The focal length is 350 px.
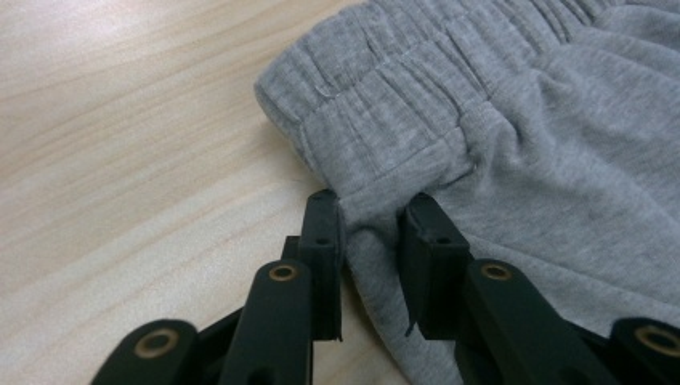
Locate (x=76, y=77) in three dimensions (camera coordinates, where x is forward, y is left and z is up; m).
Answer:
(0.121, 0.093, 0.040)

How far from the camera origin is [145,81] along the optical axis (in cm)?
12.4

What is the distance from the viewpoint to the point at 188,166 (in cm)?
11.7

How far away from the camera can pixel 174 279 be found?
106mm

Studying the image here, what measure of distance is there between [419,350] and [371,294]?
0.019 m

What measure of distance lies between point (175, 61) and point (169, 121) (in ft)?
0.081

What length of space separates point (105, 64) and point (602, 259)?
0.169 metres

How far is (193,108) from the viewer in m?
0.124

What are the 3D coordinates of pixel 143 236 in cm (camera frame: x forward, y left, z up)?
(10.8, 6.1, -1.4)

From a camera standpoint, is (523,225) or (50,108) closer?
(523,225)

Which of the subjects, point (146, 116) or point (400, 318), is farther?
point (146, 116)

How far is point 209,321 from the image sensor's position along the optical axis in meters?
0.104

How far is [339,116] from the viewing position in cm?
8.5

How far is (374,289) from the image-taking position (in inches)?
3.52

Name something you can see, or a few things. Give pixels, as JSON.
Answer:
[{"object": "grey shorts", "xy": [496, 151]}]

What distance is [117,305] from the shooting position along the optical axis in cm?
10.2

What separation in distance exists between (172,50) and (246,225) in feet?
0.241
